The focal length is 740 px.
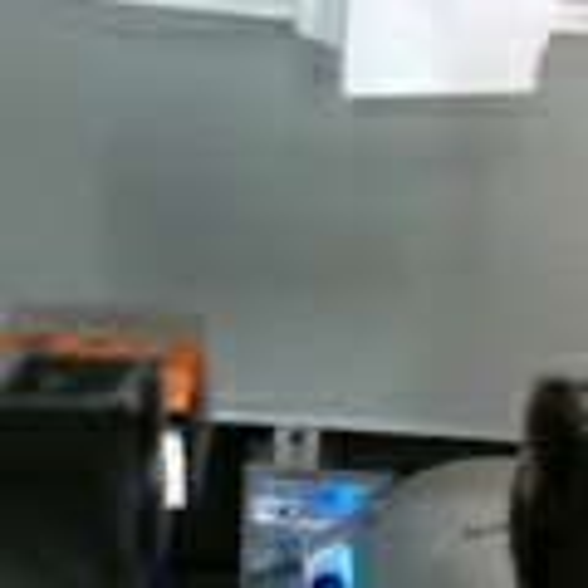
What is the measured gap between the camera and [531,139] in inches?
7.63

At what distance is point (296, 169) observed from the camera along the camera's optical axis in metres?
0.198

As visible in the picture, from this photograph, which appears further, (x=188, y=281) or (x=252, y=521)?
(x=252, y=521)

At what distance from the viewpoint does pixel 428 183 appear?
0.200m

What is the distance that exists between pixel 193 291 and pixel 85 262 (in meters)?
0.031

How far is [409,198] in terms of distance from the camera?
201 millimetres

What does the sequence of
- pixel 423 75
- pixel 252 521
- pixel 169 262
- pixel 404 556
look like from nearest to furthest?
pixel 423 75, pixel 169 262, pixel 404 556, pixel 252 521

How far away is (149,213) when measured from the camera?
0.205 m

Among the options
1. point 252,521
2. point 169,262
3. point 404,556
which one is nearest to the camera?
point 169,262

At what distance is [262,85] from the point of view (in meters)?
0.190

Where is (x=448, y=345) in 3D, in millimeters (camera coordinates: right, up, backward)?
(39, -8, -220)

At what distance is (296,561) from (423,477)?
0.085 meters

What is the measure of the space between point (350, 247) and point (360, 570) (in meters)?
0.202

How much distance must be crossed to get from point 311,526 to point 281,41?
0.264m

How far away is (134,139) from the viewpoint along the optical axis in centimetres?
19.6

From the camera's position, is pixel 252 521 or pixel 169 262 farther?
pixel 252 521

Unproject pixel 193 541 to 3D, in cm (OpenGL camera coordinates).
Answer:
(-7.3, -13.2, -43.9)

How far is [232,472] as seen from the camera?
1.341ft

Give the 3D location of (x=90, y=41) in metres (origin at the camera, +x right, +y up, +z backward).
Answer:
(-0.056, 0.068, -0.187)

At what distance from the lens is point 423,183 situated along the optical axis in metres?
0.200

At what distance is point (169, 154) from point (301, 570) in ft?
0.859

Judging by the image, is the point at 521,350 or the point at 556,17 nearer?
the point at 556,17

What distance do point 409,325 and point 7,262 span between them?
0.117 metres
